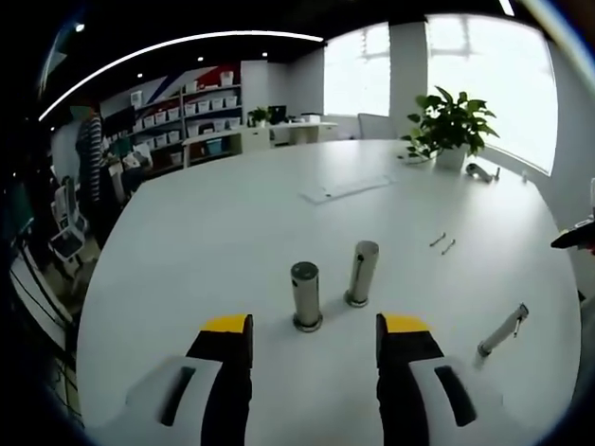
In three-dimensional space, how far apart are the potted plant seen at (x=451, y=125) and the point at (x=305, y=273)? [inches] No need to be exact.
About 34 inches.

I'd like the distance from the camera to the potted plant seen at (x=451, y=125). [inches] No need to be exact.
About 22 inches.

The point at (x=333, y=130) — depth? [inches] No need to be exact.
About 120 inches.

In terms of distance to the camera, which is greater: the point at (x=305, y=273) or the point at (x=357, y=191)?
The point at (x=357, y=191).

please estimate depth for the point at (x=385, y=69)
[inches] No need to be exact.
About 89 inches.

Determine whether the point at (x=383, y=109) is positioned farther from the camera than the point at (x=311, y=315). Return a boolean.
True

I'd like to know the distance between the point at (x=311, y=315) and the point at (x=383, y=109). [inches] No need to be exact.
About 135 inches.

